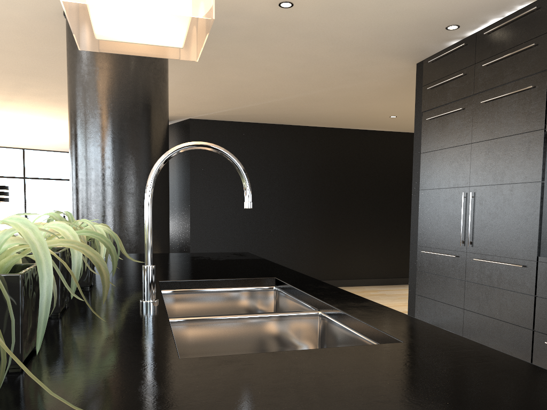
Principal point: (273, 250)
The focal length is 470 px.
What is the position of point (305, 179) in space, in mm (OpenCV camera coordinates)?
(543, -1186, 7924)

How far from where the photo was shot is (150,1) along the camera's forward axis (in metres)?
1.73

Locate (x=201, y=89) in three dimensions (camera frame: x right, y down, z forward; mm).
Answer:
(-858, -1901, 5593)

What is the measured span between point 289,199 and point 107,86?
15.5ft

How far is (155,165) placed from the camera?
1.17 m

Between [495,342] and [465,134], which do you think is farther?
[465,134]

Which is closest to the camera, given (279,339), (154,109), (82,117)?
(279,339)

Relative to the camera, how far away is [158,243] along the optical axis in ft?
12.5

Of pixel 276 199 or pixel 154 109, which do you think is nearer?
pixel 154 109

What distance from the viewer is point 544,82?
10.1 feet

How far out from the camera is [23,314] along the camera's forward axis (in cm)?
73

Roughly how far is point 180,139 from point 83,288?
6.48 m

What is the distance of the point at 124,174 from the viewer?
3.51 meters

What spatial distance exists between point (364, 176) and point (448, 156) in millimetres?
4218

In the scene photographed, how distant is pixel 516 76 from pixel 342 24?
4.30ft

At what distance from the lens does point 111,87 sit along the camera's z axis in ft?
11.2

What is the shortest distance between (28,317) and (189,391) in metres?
0.32

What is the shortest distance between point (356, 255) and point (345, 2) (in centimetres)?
547

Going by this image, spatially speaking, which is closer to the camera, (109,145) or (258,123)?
(109,145)

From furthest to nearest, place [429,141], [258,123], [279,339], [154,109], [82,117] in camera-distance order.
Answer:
[258,123]
[429,141]
[154,109]
[82,117]
[279,339]

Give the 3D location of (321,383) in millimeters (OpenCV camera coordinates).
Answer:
(69, 192, 677)

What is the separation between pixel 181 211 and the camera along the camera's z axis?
766 centimetres

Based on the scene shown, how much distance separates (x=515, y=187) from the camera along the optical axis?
3313 mm
